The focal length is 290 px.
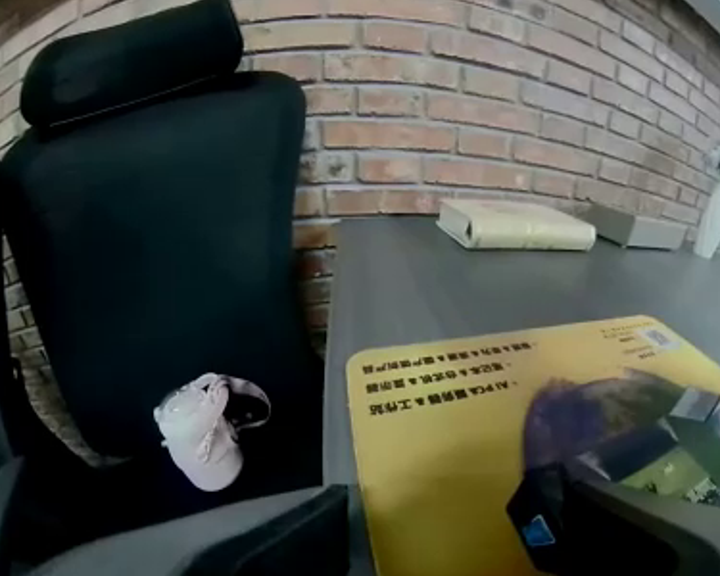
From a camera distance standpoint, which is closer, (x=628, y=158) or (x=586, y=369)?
(x=586, y=369)

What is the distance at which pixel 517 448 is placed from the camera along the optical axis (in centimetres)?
10.4

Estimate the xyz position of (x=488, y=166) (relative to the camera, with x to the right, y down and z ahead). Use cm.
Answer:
(24.0, -25.5, 53.6)

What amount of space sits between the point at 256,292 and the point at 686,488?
51.6 cm

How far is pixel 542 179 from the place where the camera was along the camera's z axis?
0.542m

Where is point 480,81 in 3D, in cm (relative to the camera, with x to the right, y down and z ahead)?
(19.4, -39.8, 47.3)

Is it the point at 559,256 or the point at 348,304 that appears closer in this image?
the point at 348,304

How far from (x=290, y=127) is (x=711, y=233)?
977mm

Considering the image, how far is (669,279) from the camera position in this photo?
0.923 ft

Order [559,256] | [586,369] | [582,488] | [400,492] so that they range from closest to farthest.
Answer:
[582,488]
[400,492]
[586,369]
[559,256]

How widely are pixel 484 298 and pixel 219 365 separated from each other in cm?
42.2

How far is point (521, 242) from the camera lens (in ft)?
1.204

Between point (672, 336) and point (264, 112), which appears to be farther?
point (264, 112)

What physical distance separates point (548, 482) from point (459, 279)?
0.221 meters

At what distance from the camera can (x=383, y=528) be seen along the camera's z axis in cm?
8.5

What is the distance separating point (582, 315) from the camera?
0.668 ft

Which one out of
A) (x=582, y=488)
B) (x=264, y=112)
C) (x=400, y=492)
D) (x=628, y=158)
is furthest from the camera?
(x=628, y=158)

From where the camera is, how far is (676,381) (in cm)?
11.3

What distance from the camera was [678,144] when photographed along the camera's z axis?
1.554 ft

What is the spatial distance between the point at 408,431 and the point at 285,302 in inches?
15.40

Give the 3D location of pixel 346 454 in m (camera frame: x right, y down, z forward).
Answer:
(-0.010, 0.073, 0.120)

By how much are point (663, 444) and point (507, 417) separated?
0.295ft

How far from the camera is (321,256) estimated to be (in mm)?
600
